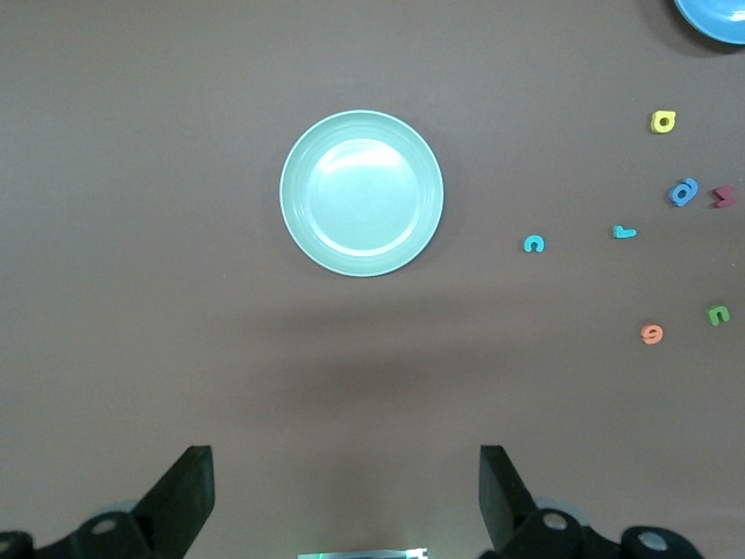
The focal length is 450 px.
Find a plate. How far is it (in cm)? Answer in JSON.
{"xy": [361, 186], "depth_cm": 55.9}
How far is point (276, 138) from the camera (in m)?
0.555
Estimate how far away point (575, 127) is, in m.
0.550
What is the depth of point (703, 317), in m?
0.592
